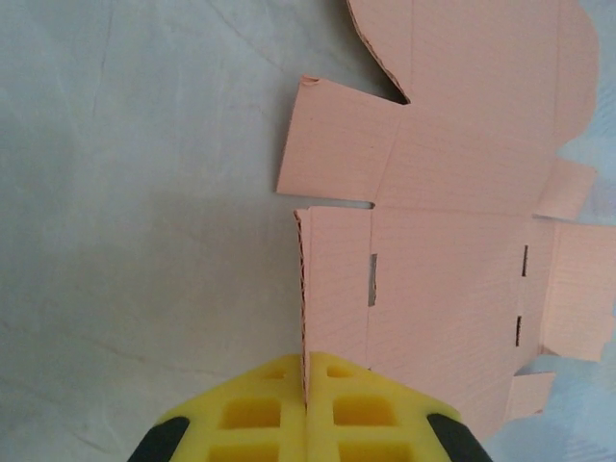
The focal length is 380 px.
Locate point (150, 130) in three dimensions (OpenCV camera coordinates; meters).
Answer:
(-0.038, -0.025, 0.094)

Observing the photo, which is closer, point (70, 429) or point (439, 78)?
point (70, 429)

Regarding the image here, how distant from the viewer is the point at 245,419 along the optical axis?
0.071 m

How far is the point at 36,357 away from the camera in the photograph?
8.4 cm

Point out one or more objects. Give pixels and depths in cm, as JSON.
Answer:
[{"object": "paper box", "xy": [462, 192], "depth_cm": 17.7}]

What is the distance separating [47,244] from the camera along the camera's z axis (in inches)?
3.27

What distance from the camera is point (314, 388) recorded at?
0.235ft

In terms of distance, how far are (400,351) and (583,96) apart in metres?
0.232

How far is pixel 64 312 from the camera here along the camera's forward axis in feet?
0.284

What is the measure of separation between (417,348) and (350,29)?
0.135m

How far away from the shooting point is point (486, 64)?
0.177m

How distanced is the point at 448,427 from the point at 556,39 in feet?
0.831

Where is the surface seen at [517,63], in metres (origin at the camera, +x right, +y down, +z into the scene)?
(0.112, -0.088, 0.195)

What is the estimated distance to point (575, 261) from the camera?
0.859 feet

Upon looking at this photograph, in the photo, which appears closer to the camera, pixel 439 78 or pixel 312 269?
pixel 312 269

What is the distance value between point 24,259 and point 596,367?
0.490m

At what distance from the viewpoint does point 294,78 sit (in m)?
0.118

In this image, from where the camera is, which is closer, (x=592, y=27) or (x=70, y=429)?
(x=70, y=429)
